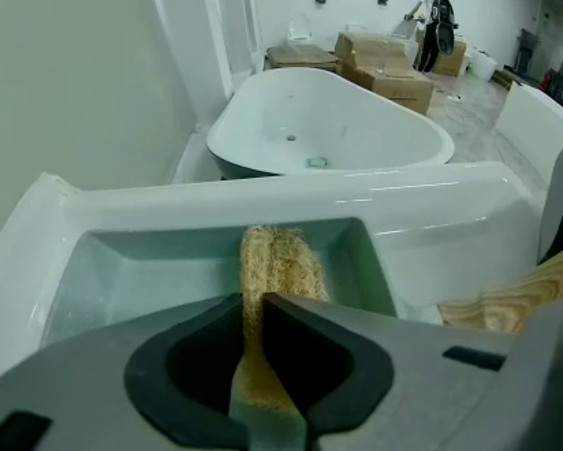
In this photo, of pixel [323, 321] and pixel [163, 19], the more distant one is pixel [163, 19].
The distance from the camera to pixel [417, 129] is 59 centimeters.
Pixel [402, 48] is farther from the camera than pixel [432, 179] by 116 centimeters.
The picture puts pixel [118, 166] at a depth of 39 centimeters.
